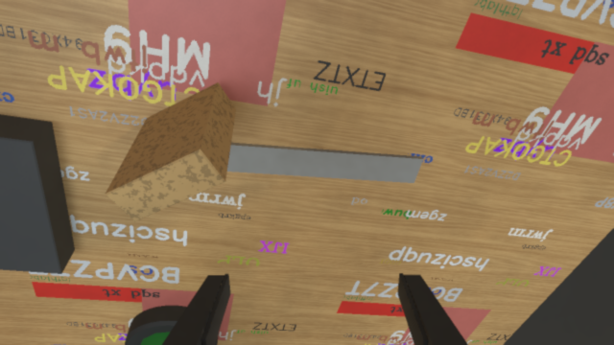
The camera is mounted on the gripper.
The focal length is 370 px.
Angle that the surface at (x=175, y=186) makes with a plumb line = 90°
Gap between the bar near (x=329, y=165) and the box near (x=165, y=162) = 0.6 centimeters
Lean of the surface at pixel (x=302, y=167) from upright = 90°
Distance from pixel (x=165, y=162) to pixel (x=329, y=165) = 13.1 centimeters
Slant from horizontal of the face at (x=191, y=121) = 90°
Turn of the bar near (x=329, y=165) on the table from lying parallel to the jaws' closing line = 9°
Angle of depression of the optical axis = 54°
